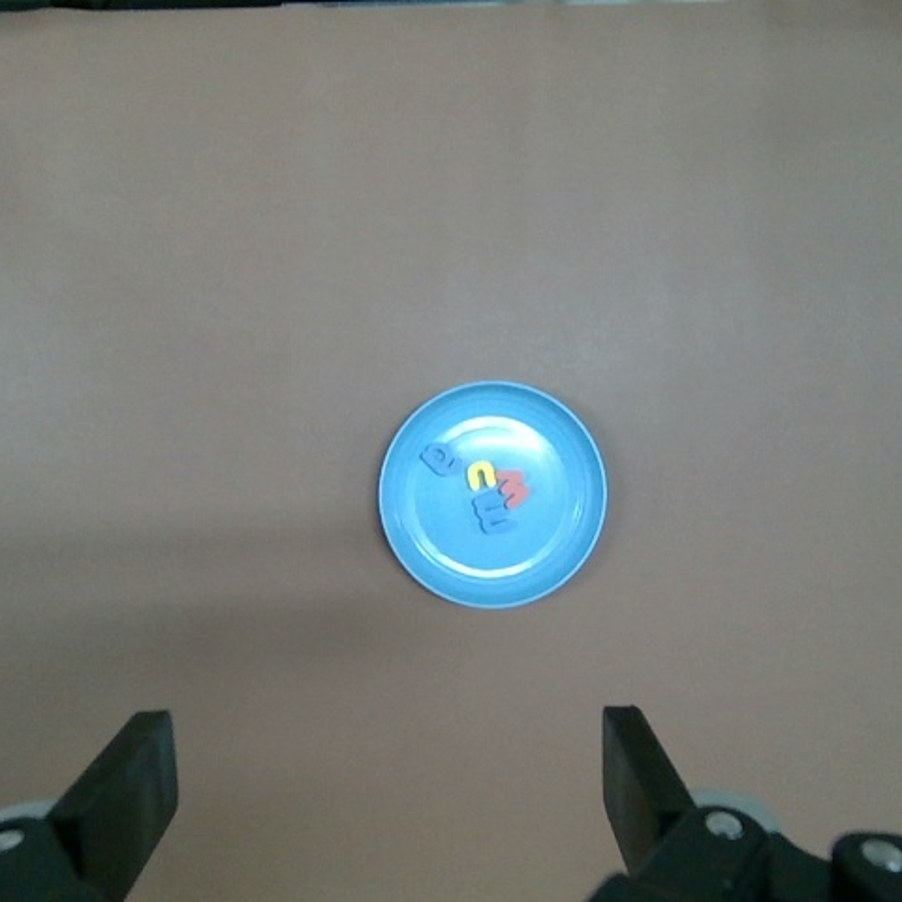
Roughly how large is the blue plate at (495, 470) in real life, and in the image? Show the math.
True span ≈ 19.6 cm
Edge pixels: (380, 495), (606, 495)
Apparent span = 606 − 380 = 226 px
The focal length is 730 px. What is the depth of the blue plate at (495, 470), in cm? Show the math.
Depth = focal length × true span ÷ apparent span = 730 × 19.6 ÷ 226 = 63.3 cm
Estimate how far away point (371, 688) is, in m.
0.662
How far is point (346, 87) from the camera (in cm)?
63.6
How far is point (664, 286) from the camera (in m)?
0.644
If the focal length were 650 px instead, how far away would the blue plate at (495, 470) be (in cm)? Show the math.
Depth = focal length × true span ÷ apparent span = 650 × 19.6 ÷ 226 = 56.4 cm
